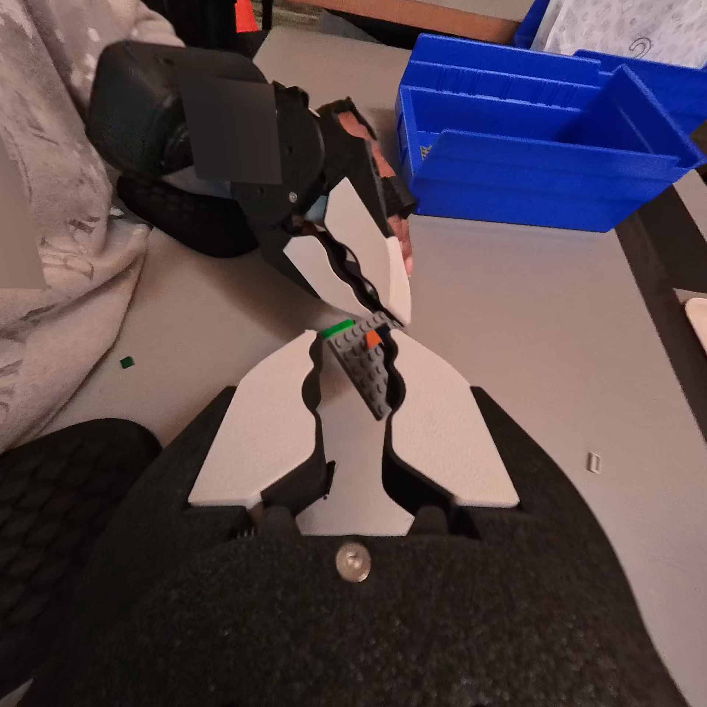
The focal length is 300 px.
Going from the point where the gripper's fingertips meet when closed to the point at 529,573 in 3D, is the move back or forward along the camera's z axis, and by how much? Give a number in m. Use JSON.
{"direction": "back", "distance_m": 0.096}

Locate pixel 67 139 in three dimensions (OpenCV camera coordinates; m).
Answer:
(-0.206, -0.154, 0.214)

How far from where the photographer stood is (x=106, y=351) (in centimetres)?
24.9

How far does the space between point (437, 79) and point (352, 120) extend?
0.320 m

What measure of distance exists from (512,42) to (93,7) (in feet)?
2.152

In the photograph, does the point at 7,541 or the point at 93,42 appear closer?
the point at 7,541

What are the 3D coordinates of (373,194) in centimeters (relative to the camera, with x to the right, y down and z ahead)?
(1.1, -8.6, 16.1)

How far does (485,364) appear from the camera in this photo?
28.5cm

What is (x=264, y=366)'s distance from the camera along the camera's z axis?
0.335 ft

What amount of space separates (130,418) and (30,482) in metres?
0.061

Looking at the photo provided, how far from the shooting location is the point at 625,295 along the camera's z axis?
0.348 meters

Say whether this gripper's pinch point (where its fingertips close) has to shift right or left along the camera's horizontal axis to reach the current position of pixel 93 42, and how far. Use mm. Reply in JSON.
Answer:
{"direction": "left", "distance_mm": 193}

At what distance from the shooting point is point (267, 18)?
3.294 feet

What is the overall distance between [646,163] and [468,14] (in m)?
0.480

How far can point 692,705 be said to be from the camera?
18.9 cm

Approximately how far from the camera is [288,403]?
87mm

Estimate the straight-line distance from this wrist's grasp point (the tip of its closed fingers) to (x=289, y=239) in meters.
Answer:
0.092

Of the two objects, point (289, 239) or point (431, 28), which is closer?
point (289, 239)

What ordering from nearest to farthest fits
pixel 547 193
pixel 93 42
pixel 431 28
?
pixel 93 42 < pixel 547 193 < pixel 431 28

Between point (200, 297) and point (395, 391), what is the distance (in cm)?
25.3

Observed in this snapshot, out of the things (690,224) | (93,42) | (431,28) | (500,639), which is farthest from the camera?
(431,28)

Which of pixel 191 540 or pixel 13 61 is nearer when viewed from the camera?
pixel 191 540

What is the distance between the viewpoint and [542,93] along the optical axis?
0.410 meters

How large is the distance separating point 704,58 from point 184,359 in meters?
0.853

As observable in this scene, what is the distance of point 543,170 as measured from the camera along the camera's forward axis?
0.308 m

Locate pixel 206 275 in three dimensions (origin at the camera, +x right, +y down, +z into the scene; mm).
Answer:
(-146, -77, 295)

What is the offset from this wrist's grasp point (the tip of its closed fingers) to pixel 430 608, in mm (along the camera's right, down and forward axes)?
(11, 47, -100)
